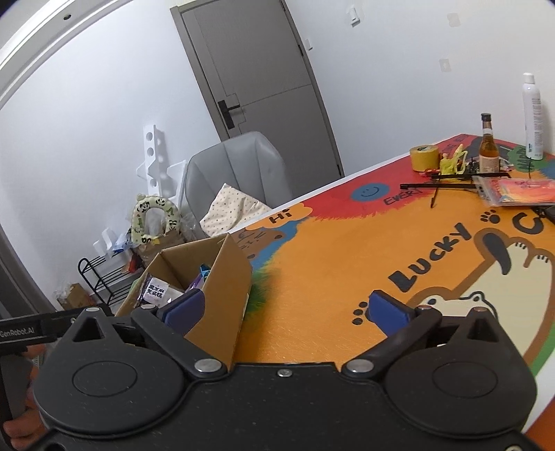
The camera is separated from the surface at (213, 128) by 1.83 m.
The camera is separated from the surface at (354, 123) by 1.63 m.
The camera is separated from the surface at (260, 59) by 1.69 m.
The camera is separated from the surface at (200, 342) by 0.25 m.
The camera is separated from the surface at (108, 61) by 1.35 m.
